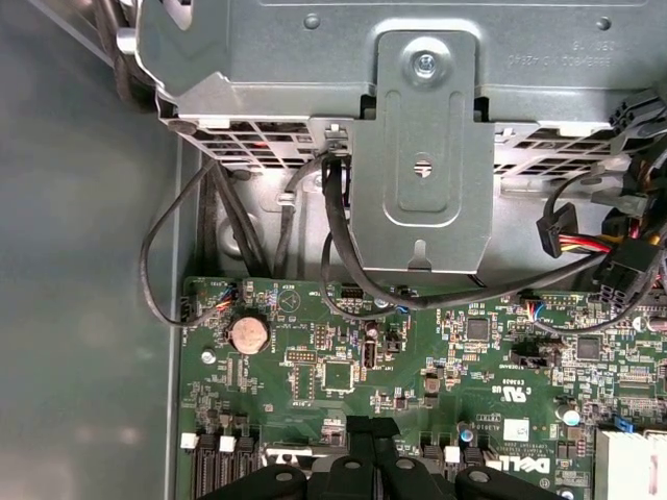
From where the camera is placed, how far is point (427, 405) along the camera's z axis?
221 millimetres

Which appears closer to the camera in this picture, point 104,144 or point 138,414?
point 104,144

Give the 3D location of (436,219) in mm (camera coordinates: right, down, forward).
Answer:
(35, -12, 141)

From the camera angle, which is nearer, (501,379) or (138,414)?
(138,414)

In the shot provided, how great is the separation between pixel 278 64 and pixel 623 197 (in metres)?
0.127

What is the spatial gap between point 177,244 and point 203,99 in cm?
10.0

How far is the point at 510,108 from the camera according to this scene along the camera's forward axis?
14.3cm

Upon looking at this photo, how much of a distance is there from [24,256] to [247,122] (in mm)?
86

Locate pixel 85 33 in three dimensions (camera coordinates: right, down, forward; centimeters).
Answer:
(-8.9, -8.0, 14.6)

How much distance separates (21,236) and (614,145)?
20.8 centimetres

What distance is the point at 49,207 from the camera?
5.32 inches

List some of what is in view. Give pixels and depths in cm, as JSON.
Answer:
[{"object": "motherboard", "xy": [417, 355], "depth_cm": 22.3}]

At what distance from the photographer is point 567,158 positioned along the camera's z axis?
0.188 m

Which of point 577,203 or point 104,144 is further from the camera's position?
point 577,203

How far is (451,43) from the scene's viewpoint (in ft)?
0.464

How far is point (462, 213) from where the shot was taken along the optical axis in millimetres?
141

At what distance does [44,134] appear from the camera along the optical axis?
132mm

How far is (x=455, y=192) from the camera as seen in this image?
0.463 feet
